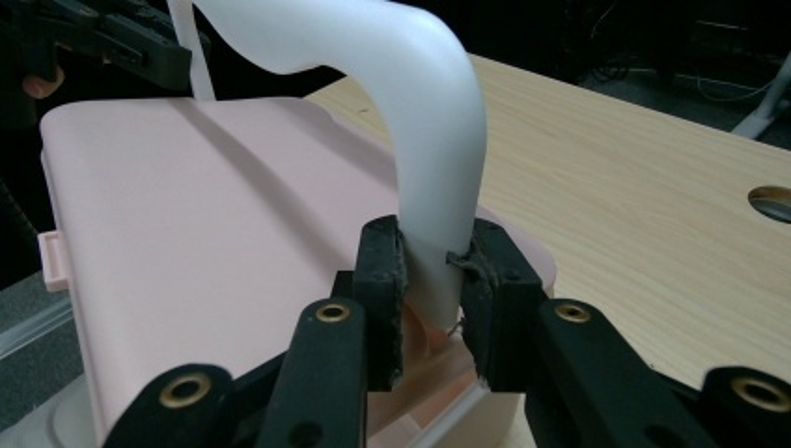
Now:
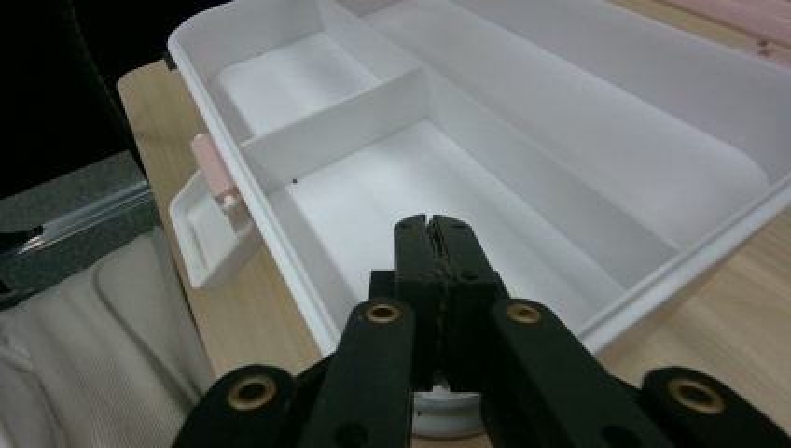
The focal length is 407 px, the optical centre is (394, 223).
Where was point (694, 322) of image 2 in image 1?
hidden
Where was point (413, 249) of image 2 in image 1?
on the gripper
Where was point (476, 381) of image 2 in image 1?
on the gripper
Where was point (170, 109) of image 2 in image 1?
hidden
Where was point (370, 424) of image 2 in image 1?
on the gripper
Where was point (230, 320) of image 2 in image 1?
out of view
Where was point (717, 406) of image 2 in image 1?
on the gripper
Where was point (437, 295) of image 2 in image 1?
on the gripper
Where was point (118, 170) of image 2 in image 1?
hidden
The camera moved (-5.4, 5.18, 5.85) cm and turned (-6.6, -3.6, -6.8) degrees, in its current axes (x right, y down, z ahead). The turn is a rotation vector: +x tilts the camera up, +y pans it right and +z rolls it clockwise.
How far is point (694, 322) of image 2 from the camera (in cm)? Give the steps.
Same point in image 1: hidden, so can't triangulate
Depth by eye: about 20.9 cm
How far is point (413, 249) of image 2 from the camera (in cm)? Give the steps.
Same point in image 1: it moves with the camera, so can't triangulate
Depth by eye: about 8.3 cm
